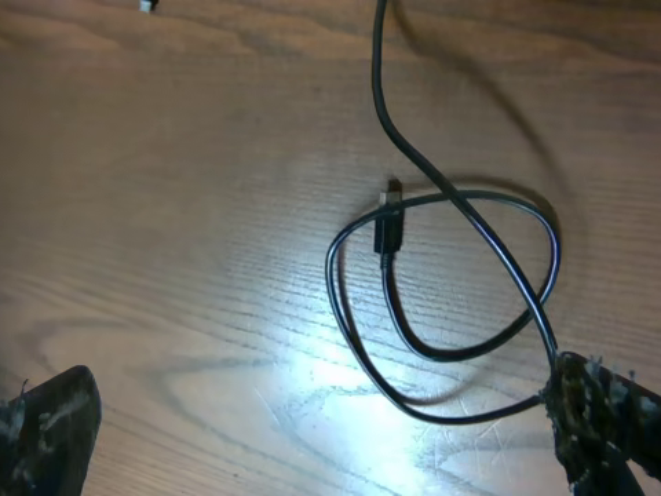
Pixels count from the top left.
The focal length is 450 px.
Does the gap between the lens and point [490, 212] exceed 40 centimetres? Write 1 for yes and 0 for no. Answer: 0
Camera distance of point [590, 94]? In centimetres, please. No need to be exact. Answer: Approximately 21 centimetres.
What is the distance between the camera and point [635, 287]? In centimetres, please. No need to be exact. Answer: Somewhere near 23 centimetres.
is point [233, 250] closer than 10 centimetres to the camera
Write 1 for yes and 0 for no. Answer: 0
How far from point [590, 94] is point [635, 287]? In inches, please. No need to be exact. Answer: Straight line: 4 inches.
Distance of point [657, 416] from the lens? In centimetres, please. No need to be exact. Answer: I'd estimate 7 centimetres.
